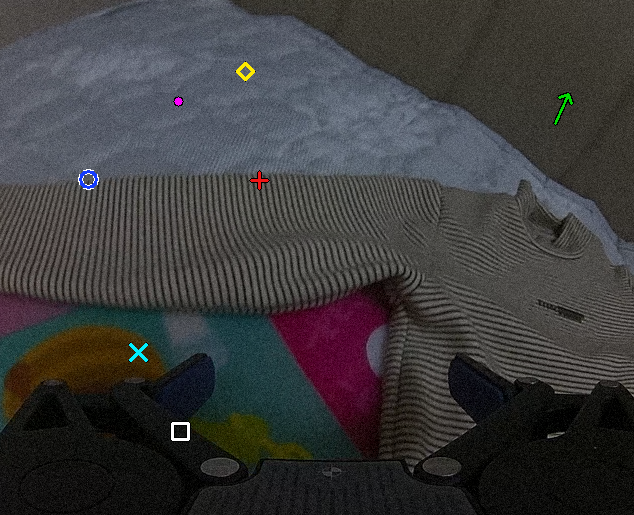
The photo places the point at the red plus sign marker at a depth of 23.1 centimetres.
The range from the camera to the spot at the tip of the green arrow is 34.5 centimetres.
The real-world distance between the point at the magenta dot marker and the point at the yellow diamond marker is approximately 9.2 centimetres.
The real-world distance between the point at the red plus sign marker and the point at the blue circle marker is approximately 12.0 centimetres.
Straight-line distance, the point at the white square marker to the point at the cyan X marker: 10.3 centimetres.
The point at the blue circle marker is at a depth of 21.8 centimetres.
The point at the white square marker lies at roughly 7.0 centimetres from the camera.
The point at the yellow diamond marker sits 35.1 centimetres from the camera.
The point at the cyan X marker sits 15.8 centimetres from the camera.
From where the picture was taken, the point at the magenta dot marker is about 29.3 centimetres away.
